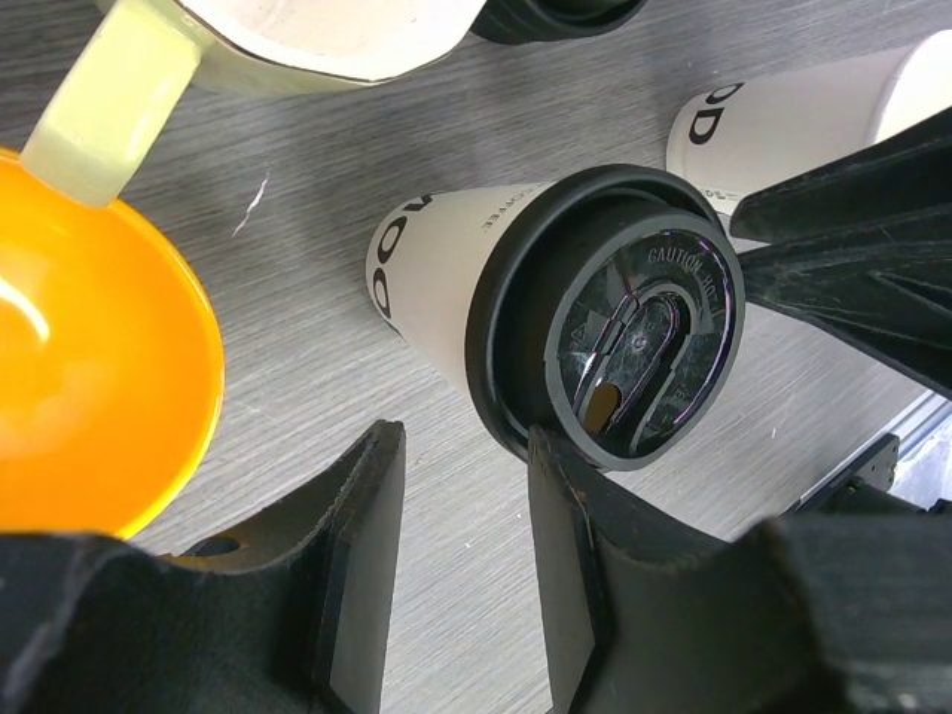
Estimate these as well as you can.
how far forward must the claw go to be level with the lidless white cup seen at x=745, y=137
Around 6.6 inches to go.
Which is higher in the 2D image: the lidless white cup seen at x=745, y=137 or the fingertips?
The lidless white cup seen at x=745, y=137 is higher in the 2D image.
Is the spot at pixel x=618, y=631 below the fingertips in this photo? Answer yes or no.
Yes.
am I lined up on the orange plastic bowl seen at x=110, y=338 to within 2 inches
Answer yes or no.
no
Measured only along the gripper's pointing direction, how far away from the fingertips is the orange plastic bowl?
Approx. 1.4 inches.
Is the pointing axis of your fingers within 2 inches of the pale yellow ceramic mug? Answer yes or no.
no
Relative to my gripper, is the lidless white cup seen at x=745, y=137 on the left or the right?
That's right.
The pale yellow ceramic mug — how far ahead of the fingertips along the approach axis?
0.9 inches along the approach axis.
